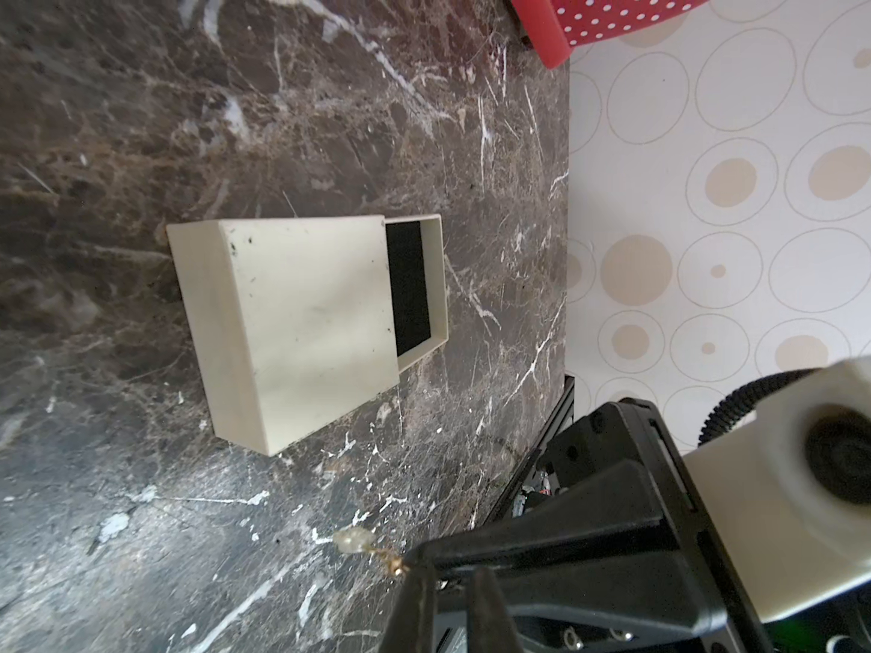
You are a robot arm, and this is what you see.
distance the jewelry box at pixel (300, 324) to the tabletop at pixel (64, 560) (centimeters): 10.1
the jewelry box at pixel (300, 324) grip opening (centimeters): 7.8
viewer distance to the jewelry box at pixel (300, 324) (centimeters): 15.3
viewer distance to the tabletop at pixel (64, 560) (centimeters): 12.8
